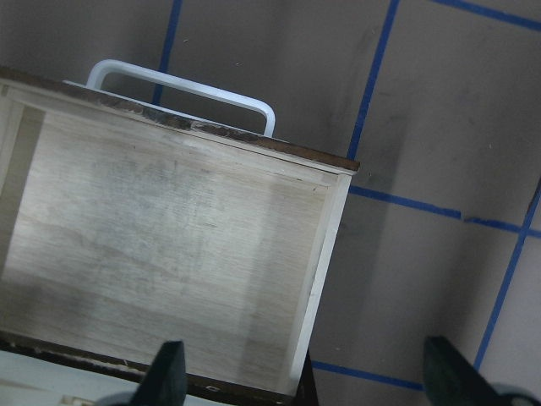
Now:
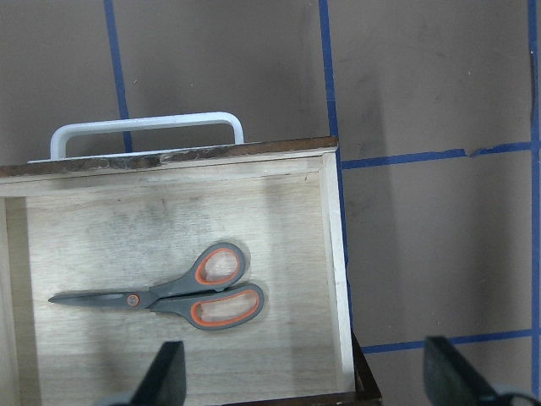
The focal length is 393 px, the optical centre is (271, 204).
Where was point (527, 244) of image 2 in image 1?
[485, 316]
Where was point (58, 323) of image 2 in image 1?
[35, 242]
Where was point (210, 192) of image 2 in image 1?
[222, 170]
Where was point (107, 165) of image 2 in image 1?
[140, 112]
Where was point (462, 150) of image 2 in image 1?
[459, 213]
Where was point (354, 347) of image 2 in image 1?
[306, 357]
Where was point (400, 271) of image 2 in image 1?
[364, 303]
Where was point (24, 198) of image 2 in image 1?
[44, 113]
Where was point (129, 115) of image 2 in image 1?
[167, 70]
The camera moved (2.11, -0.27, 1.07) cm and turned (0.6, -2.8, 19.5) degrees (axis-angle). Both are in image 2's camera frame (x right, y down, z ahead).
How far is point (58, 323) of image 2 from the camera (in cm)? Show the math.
In image 1: (35, 242)
Lens distortion: small
With the camera's turn undone = (35, 242) rotated by (-0.6, 2.8, -19.5) degrees = (86, 317)
Parallax in x = 86 − 58 = 28 px
Pixels from centre = 86 − 271 = -185 px
Depth = (focal length × move right − pixels from centre × move ahead) / parallax = (393 × 2.11 − (-185) × 1.07) / 28 = (829.23 − (-197.95)) / 28 = 1027.18 / 28 = 36.7 cm
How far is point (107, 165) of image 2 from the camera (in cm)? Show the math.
In image 1: (140, 112)
Lens distortion: small
With the camera's turn undone = (140, 112) rotated by (-0.6, 2.8, -19.5) degrees = (139, 163)
Parallax in x = 139 − 107 = 32 px
Pixels from centre = 139 − 271 = -132 px
Depth = (focal length × move right − pixels from centre × move ahead) / parallax = (393 × 2.11 − (-132) × 1.07) / 32 = (829.23 − (-141.24)) / 32 = 970.47 / 32 = 30.3 cm
